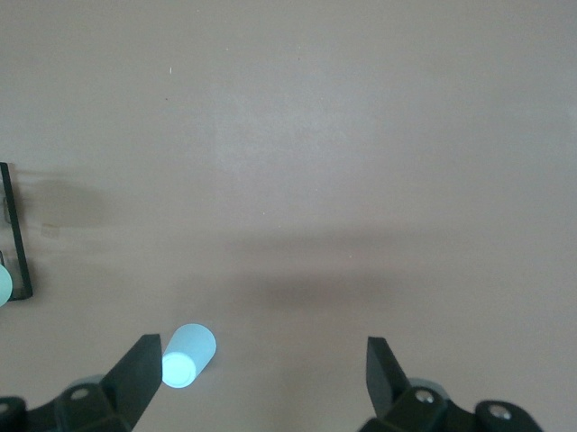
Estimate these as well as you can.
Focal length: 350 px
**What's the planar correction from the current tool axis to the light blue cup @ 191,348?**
14 centimetres to the left, 18 centimetres down.

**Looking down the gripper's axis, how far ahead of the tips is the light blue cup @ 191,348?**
~34 centimetres.

